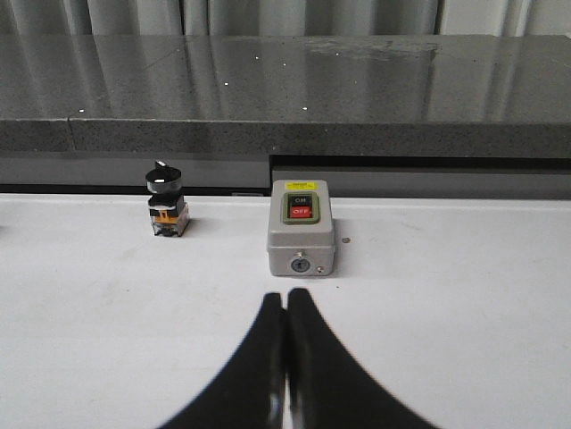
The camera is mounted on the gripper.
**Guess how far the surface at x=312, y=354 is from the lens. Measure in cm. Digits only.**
8.1

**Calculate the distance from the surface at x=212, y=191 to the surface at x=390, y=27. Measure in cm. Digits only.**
72.3

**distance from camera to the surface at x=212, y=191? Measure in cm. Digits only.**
53.9

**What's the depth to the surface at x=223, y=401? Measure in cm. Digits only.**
6.7

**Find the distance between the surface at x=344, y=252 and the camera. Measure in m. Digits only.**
0.426

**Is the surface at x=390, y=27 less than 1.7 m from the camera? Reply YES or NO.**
YES.

